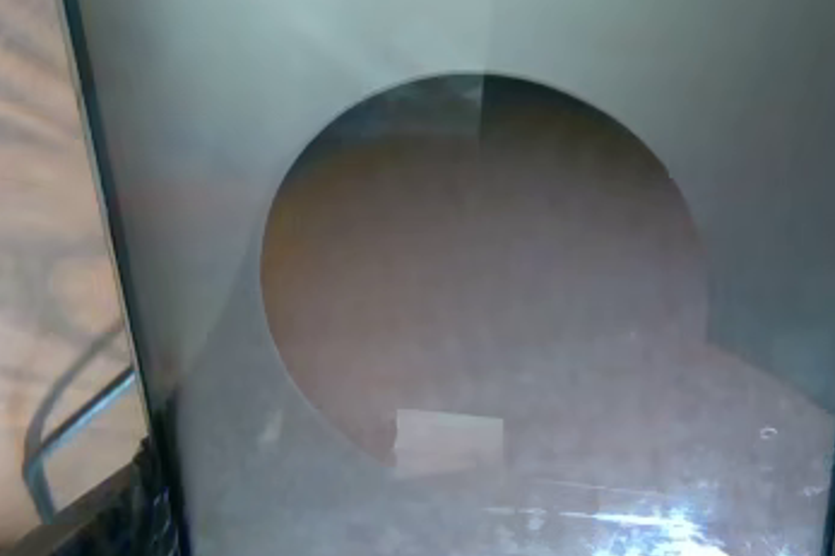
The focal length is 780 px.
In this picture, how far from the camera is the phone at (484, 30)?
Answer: roughly 7.3 centimetres
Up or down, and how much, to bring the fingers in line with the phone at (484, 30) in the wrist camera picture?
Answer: up: 5.7 centimetres
